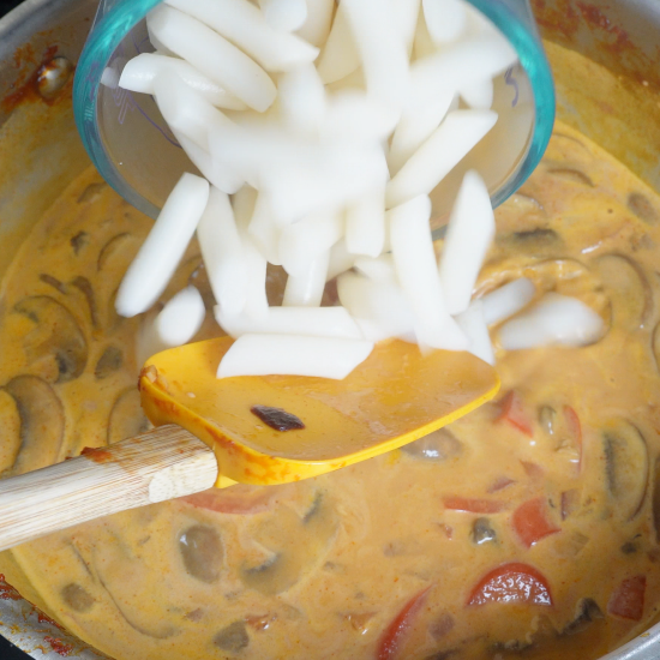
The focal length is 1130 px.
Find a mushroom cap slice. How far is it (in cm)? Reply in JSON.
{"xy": [54, 336], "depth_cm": 38.3}
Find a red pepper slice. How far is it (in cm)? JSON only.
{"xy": [237, 499], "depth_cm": 36.0}
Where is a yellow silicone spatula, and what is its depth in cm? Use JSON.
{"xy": [316, 402], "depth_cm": 33.9}
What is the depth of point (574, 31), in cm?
39.5
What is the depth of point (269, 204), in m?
0.337
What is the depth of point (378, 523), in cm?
35.7
